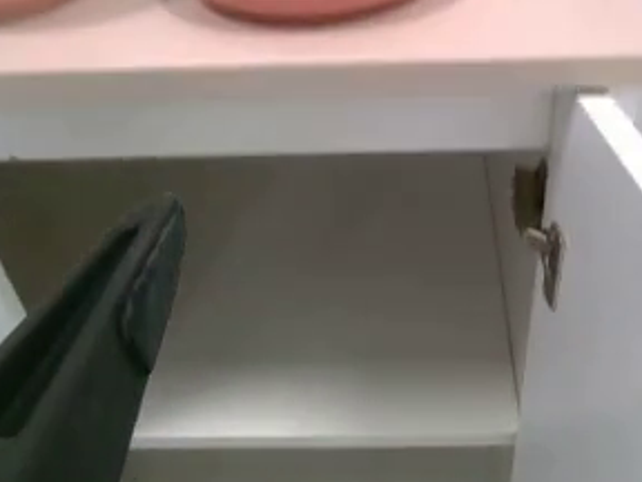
How far from the camera would you say pixel (446, 304) is? Give it in centimetres.
approx. 70.8 cm

Determine the distance from pixel (297, 117) to pixel (567, 43). Give it in centimetres.
approx. 14.5 cm

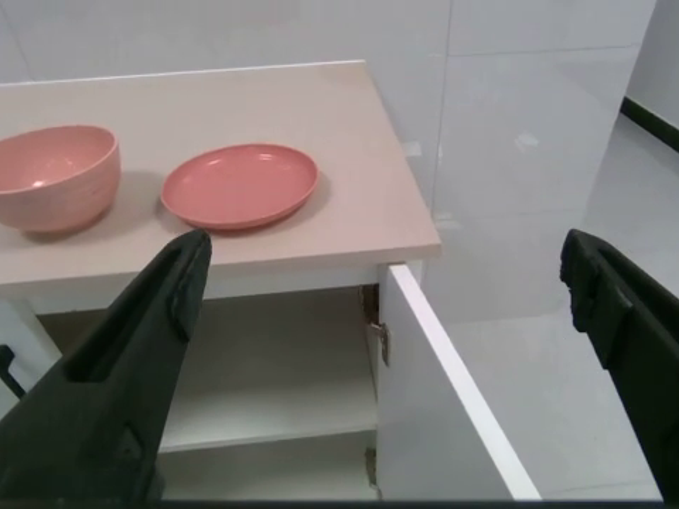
How far from the camera would you say pixel (14, 140) is? Give it in centimetres.
approx. 49.9 cm

Determine the distance from pixel (406, 201) to pixel (610, 65). Give it in centimetres.
approx. 76.6 cm

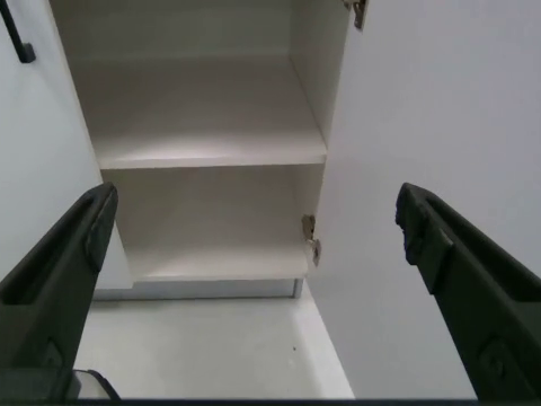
How far from the camera would you say pixel (454, 372) is? Give it in centimetres.
approx. 35.8 cm

Determine the distance from pixel (508, 267) to pixel (425, 263). Give it in centimetres.
approx. 2.3 cm

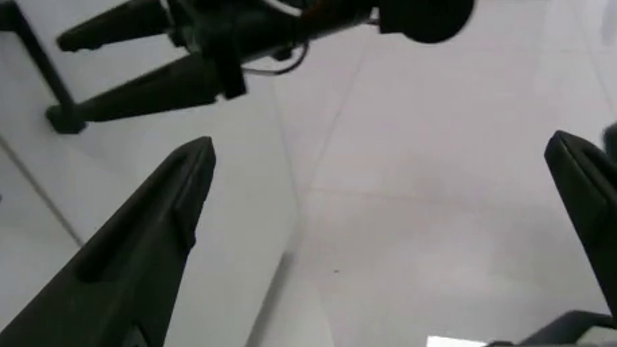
How far from the camera would you say pixel (481, 73) is? Give it in centimetres.
approx. 129.4 cm

Determine the distance from pixel (97, 184) to pixel (150, 158). Give it in centimetres.
approx. 7.4 cm

